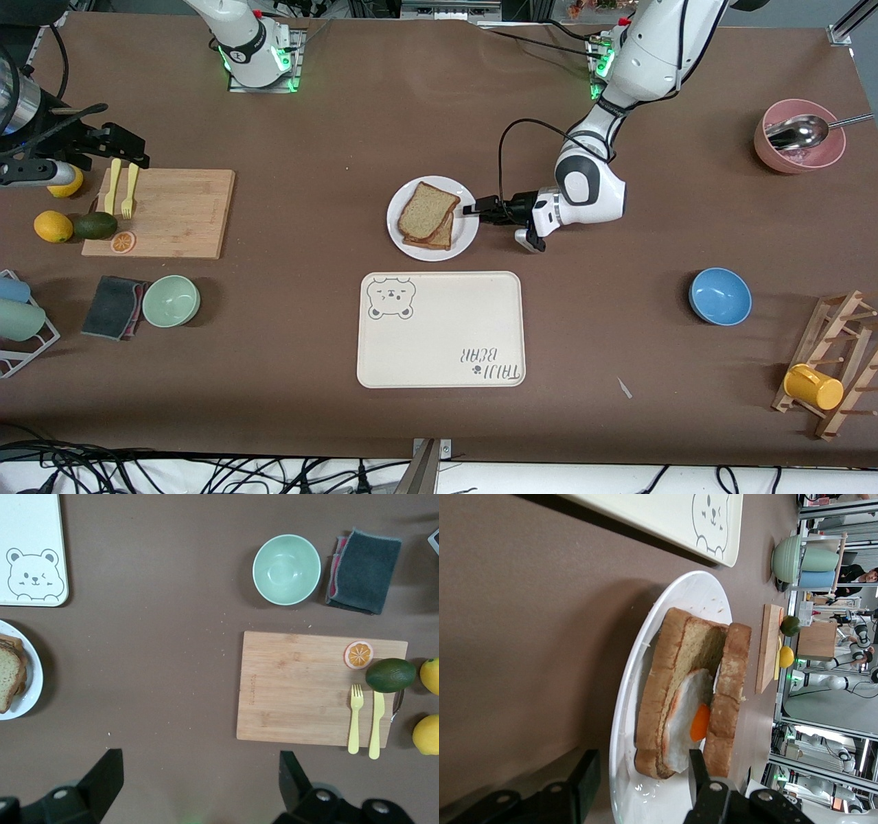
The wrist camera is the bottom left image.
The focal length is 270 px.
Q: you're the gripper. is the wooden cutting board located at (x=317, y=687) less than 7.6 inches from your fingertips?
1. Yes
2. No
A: 2
